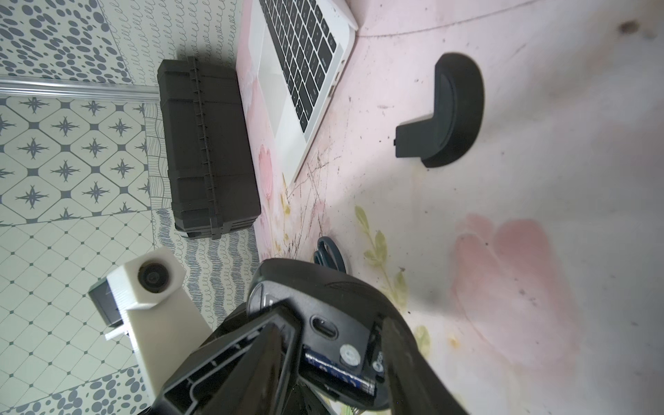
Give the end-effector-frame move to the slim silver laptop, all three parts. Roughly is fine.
That's 3 cm to the left, 13 cm up and 24 cm forward.
